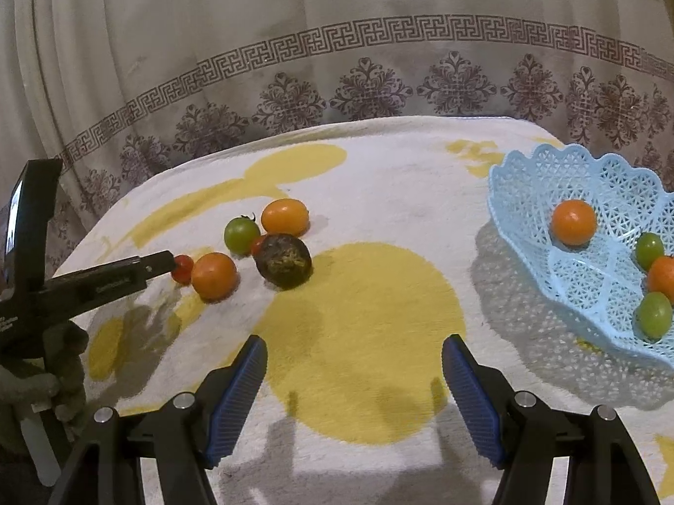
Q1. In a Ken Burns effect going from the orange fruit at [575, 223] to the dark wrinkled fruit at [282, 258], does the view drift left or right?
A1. Left

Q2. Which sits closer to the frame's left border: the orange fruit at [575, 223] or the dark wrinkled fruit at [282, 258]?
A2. The dark wrinkled fruit

